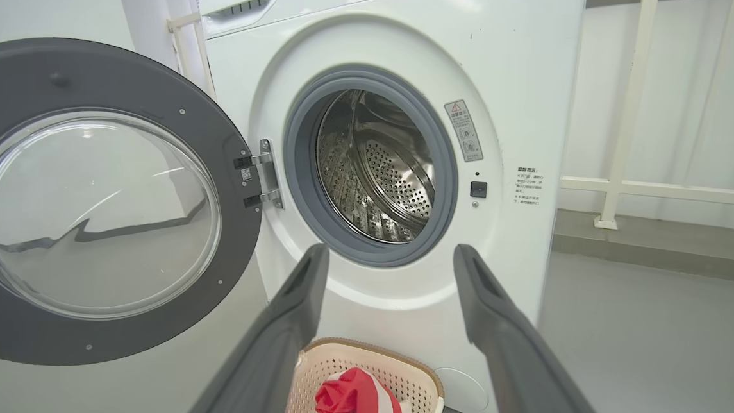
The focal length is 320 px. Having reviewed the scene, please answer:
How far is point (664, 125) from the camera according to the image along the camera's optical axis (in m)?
1.020

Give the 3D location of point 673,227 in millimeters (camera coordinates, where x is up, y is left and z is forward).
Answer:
(-73, -1124, 1077)

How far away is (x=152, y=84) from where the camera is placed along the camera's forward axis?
480mm

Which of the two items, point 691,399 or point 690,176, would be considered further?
point 690,176

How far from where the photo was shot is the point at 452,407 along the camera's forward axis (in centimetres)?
58.2

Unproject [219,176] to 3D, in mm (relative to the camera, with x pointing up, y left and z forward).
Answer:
(51, 258, 565)

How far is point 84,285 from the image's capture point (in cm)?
44.7

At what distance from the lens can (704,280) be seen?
0.887 metres

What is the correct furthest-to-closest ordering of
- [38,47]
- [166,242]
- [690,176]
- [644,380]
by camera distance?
[690,176]
[644,380]
[166,242]
[38,47]

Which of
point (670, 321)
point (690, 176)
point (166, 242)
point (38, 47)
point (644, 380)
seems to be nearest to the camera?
point (38, 47)

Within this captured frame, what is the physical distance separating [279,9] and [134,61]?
0.719 feet

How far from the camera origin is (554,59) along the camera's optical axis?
332 mm

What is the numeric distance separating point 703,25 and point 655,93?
21.7cm

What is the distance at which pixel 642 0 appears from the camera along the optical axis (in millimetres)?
900

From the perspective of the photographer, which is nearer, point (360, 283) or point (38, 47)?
point (38, 47)

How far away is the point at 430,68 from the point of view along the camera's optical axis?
1.373ft

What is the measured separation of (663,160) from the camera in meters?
1.045

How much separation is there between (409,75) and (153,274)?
49.8cm

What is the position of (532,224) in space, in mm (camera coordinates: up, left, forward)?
(-23, -211, 394)

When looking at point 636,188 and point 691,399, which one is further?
point 636,188

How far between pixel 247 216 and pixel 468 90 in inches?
17.60

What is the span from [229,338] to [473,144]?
2.765 feet

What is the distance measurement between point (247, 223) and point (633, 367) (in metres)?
0.898
